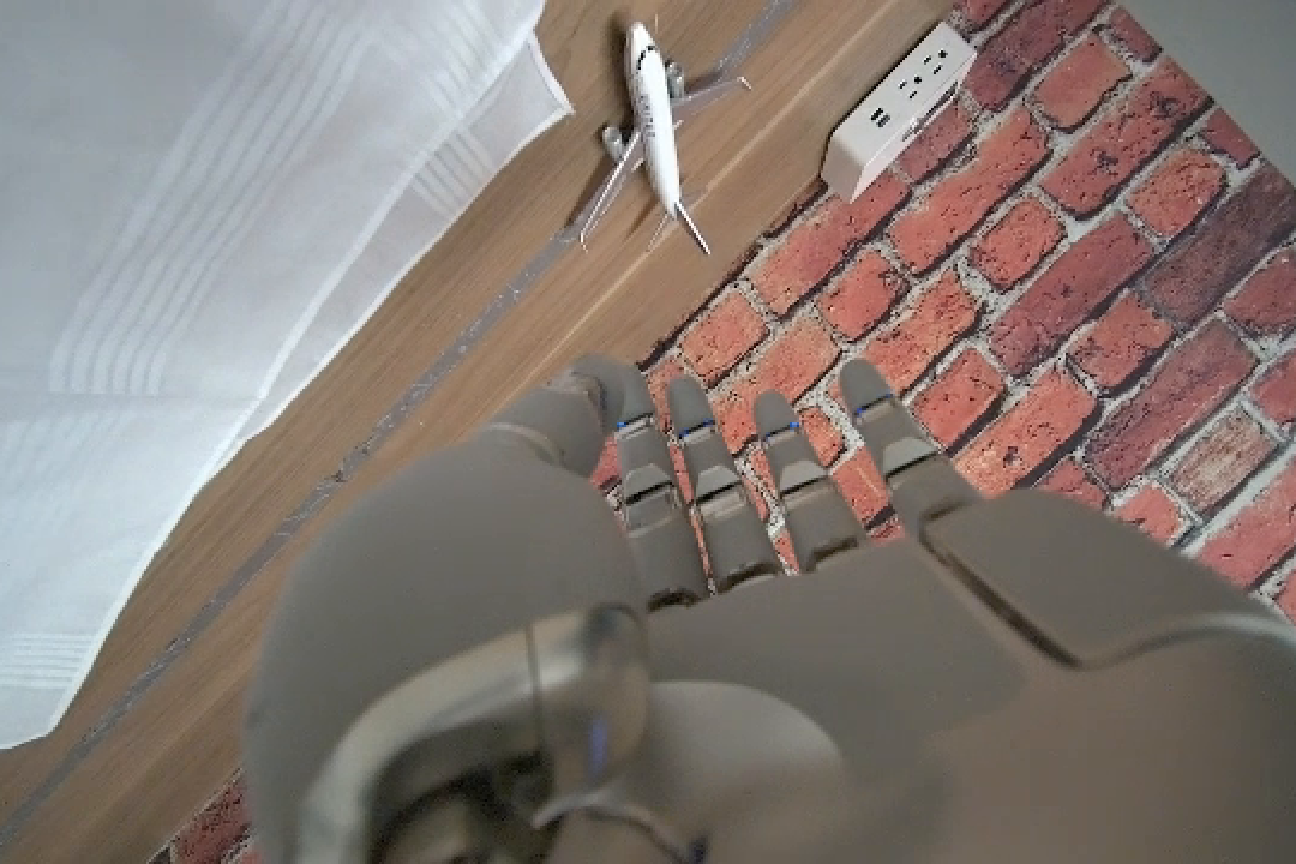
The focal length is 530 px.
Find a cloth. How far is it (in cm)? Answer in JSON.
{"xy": [207, 159], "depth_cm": 15.3}
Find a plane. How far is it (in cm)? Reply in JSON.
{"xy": [666, 104], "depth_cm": 25.3}
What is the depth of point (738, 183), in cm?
43.8
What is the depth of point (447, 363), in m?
0.320
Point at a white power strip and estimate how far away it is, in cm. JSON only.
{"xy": [889, 118], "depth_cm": 49.1}
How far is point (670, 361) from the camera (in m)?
0.581
